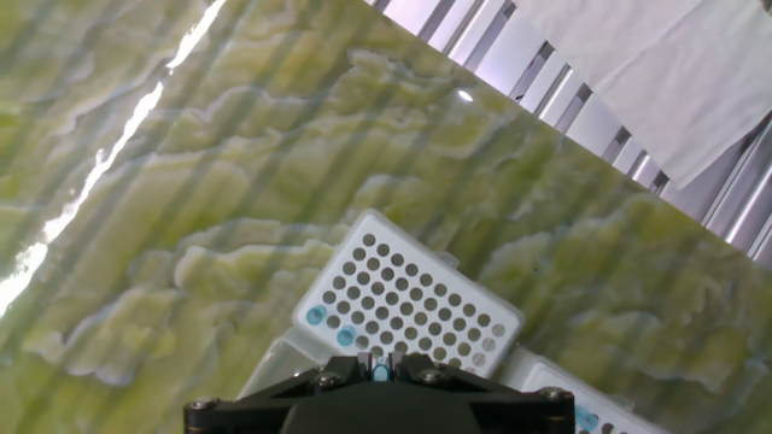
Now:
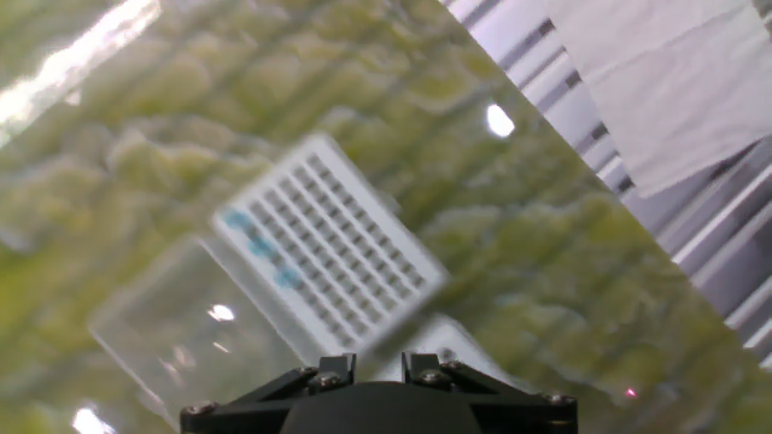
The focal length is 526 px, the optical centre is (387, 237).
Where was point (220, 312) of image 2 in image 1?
hidden
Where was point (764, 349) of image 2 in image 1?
out of view
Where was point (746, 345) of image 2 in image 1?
out of view
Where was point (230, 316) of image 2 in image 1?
hidden
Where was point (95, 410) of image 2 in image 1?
out of view
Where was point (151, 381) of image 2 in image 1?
out of view
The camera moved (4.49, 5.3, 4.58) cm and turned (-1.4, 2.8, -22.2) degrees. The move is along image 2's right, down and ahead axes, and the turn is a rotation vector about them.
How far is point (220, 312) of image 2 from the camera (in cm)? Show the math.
Match in image 1: hidden, so can't triangulate
Estimated depth ≈ 31.9 cm
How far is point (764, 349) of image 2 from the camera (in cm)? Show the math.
Match in image 1: out of view, so can't triangulate
Estimated depth ≈ 34.6 cm
